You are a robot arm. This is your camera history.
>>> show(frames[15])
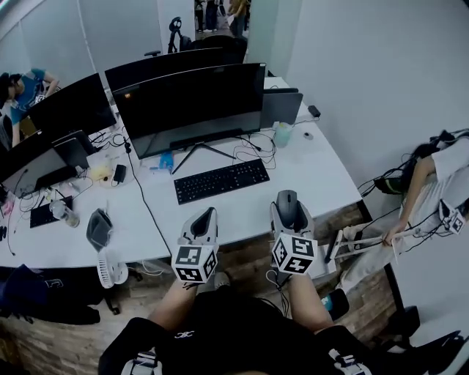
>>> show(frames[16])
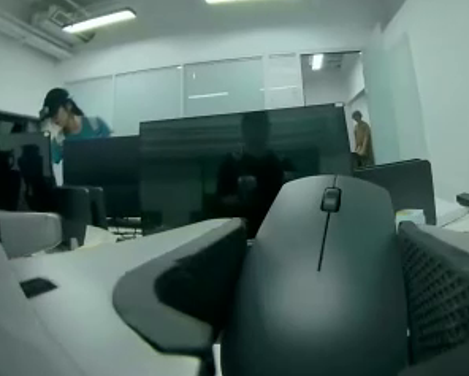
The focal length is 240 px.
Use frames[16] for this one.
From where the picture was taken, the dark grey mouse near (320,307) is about 0.07 metres away.
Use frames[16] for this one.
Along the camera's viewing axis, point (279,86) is 3.24 metres out.
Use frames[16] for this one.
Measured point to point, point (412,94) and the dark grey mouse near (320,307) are 2.85 metres apart.
